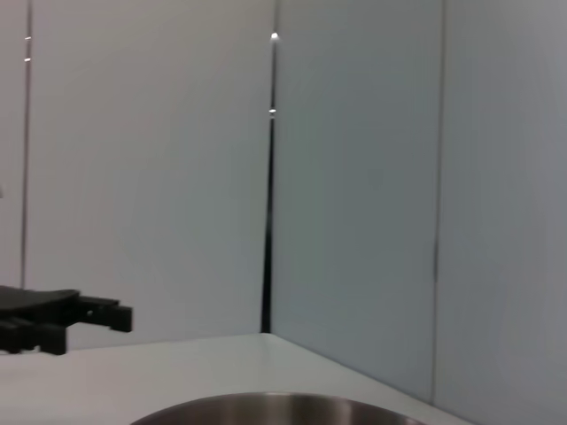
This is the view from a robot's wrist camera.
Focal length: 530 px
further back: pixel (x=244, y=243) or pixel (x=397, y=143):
Pixel (x=244, y=243)
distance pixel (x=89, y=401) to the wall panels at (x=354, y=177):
45.9 cm
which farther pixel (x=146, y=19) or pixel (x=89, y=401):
Pixel (x=146, y=19)
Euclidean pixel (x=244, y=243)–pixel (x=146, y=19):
41.1 cm
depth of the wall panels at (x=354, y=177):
79.8 cm
